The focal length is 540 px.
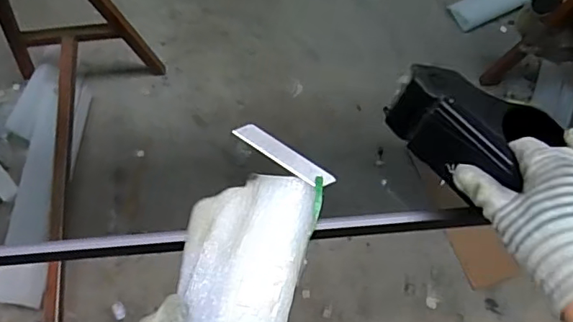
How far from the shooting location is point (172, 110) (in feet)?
5.082

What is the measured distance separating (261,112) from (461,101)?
1015 millimetres

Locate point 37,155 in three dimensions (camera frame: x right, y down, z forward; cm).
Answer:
(-63.3, -1.5, 136.9)

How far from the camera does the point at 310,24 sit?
1706 millimetres

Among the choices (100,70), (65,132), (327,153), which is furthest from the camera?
(100,70)

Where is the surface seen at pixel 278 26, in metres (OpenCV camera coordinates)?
(-0.024, -0.425, 1.694)

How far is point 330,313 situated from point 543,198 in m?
1.014

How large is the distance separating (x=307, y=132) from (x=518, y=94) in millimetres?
591

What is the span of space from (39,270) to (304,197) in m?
1.150

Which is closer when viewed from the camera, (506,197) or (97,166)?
(506,197)

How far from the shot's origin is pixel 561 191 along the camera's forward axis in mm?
353

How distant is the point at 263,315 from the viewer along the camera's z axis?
276 millimetres

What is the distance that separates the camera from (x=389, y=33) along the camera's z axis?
1.673 metres

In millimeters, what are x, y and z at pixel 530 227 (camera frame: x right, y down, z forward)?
(163, 44, 361)

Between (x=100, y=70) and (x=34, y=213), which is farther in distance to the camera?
(x=100, y=70)

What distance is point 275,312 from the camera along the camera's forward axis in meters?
0.278

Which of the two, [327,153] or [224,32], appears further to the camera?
[224,32]

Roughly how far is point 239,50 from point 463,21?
672 mm

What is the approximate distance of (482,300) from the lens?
1.305 m

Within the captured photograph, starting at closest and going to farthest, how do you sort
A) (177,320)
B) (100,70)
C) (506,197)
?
(177,320), (506,197), (100,70)

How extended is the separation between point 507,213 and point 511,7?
1.357m

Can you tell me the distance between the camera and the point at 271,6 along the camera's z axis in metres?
1.722

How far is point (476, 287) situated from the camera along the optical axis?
4.326 ft
